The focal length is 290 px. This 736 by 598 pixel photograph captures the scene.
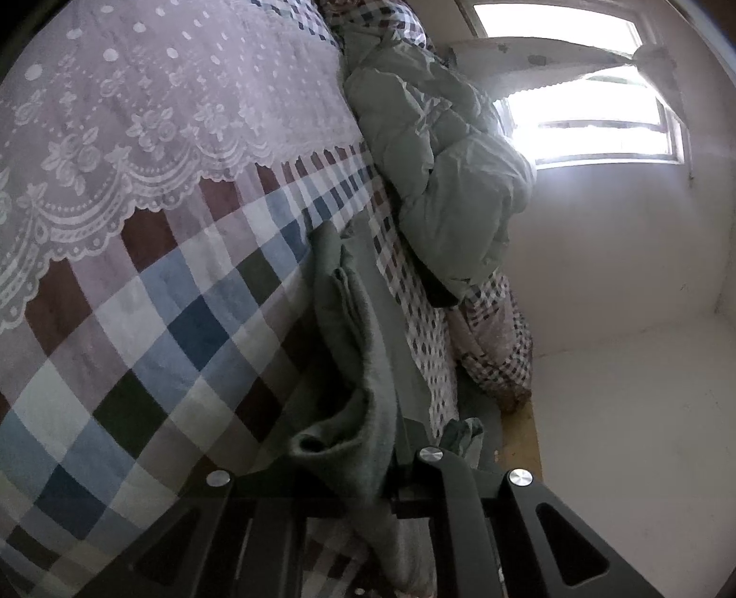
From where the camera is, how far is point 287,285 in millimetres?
170

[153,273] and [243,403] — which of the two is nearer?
[153,273]

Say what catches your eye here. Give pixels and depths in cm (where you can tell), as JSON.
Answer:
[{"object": "white lace cover", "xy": [148, 97]}, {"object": "grey-green garment", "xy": [357, 353]}, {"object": "checked bedspread", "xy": [148, 344], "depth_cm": 8.8}, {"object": "pale green padded jacket", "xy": [443, 173], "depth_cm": 49.8}]

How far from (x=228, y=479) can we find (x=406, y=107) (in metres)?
0.576

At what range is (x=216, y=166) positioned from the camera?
12.5 cm

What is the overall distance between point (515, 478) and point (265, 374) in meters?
0.123

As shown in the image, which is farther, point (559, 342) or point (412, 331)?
point (559, 342)

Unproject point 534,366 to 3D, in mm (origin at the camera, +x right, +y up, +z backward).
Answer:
(1057, -407, -1598)

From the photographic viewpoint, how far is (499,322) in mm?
1019

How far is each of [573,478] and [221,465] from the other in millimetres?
1522

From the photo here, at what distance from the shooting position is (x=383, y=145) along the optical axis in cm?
47.1

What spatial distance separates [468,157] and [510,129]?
2.891 ft

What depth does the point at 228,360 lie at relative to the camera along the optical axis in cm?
12.2

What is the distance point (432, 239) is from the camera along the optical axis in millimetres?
520

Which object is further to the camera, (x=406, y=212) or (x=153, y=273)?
(x=406, y=212)

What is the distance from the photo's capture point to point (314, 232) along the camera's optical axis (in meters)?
0.213

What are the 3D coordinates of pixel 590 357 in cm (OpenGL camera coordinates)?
(141.6, -34.1, -143.6)

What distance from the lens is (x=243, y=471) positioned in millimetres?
112
